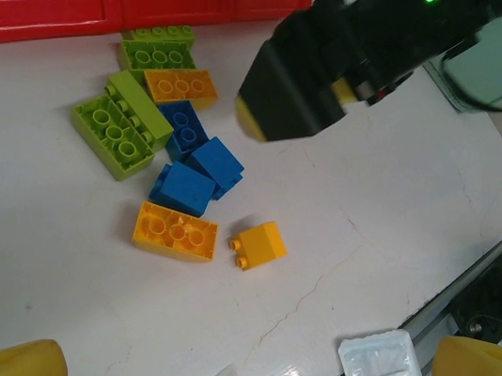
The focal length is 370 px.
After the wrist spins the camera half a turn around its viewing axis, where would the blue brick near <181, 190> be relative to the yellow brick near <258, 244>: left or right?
right
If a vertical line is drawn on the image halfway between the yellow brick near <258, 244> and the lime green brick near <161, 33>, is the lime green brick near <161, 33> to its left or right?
left
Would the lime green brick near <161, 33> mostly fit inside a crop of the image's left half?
yes
